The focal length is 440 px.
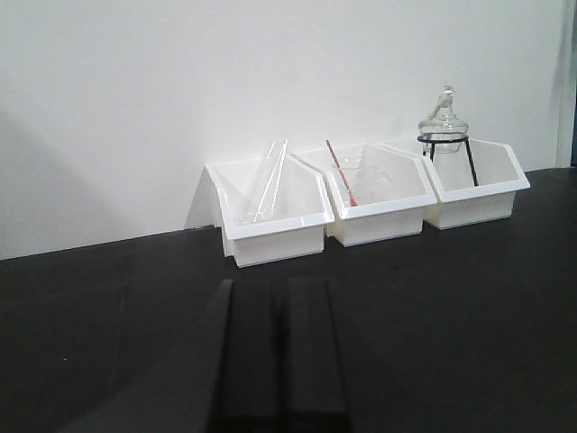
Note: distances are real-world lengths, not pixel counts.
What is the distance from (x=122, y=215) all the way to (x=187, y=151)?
0.514ft

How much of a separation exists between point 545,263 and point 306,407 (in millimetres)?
595

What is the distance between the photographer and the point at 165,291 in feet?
1.90

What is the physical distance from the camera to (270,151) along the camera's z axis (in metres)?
0.81

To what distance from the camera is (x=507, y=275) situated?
543 mm

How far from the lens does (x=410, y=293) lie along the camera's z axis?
1.715 feet

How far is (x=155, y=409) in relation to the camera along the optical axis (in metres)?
0.07

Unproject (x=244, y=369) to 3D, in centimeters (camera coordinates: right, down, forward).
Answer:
(-0.6, 3.2, 8.3)

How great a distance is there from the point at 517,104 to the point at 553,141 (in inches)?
5.13

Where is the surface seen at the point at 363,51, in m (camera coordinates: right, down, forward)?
(0.155, -0.262, 0.809)

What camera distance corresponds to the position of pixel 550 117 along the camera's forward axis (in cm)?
94.9

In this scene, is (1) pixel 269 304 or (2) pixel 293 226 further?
(2) pixel 293 226

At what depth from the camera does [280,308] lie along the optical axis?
101mm

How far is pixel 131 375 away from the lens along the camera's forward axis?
425 millimetres

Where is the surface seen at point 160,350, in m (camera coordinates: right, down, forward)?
(-0.121, 0.159, 0.459)

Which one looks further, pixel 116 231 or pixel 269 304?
pixel 116 231

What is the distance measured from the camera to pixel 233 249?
24.13 inches

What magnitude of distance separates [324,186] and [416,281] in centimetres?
18.2

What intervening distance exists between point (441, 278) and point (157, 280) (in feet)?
1.22

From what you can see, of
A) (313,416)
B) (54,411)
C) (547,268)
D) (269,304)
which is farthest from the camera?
(547,268)

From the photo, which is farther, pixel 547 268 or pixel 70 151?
pixel 70 151

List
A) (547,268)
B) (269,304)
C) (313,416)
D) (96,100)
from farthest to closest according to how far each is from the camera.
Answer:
(96,100) → (547,268) → (269,304) → (313,416)

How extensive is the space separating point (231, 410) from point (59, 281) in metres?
0.64
